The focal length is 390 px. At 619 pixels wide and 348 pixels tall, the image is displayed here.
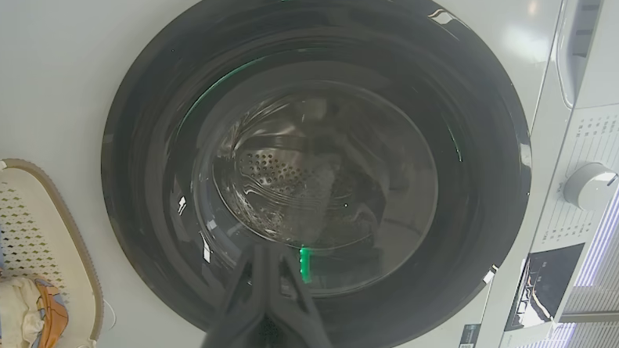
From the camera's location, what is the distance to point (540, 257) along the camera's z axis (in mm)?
498

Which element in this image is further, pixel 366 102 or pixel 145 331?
pixel 145 331

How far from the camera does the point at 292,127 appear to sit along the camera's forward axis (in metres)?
0.457

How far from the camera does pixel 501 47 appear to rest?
0.371 metres

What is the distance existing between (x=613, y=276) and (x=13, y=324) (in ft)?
6.305

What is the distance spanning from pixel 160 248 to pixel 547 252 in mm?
480

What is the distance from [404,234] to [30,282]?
485mm

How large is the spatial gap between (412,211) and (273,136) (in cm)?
18.9

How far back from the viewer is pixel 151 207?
427mm

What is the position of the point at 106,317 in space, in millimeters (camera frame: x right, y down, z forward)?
(-320, 228, 571)

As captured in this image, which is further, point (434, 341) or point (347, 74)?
point (434, 341)

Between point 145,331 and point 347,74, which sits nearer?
point 347,74

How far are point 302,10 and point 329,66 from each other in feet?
0.215

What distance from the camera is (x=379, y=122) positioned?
16.96 inches

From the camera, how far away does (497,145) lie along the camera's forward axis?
0.387 meters

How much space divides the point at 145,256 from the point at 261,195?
0.540 ft

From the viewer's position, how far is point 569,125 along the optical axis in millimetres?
414

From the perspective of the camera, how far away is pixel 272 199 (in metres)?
0.509

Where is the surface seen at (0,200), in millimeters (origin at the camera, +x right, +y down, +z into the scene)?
(-380, 32, 434)

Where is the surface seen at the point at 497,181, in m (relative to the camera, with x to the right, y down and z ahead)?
(0.191, 0.008, 0.407)

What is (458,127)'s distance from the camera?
1.281ft
